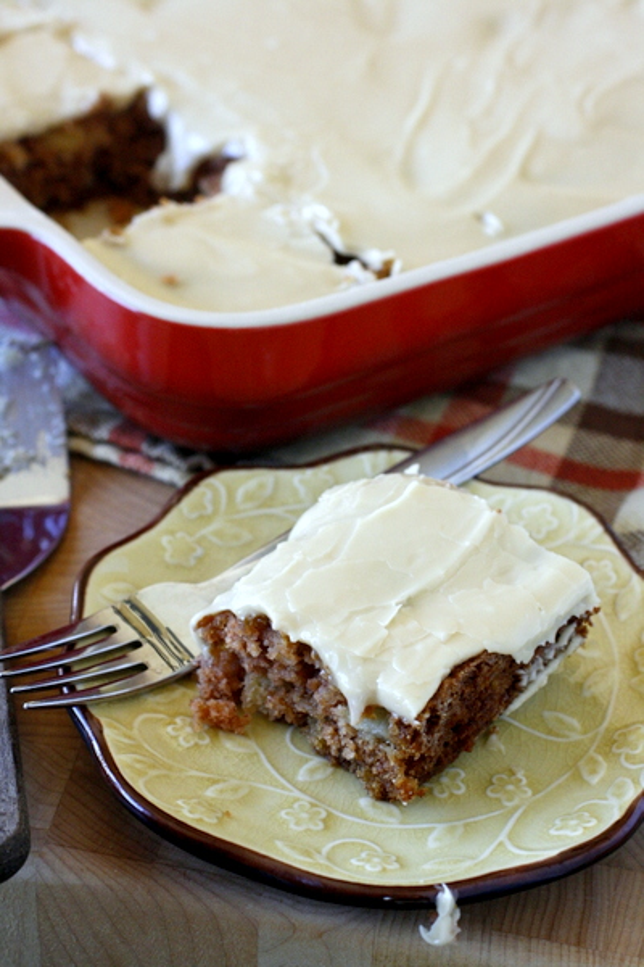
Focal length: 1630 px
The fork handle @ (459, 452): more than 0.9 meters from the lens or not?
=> no
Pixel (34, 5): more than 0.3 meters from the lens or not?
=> yes
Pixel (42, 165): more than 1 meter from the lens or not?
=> no
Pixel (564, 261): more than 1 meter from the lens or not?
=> no
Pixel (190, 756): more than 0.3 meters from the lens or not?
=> yes
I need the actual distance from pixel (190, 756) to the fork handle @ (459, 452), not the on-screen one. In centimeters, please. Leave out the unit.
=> 12.0
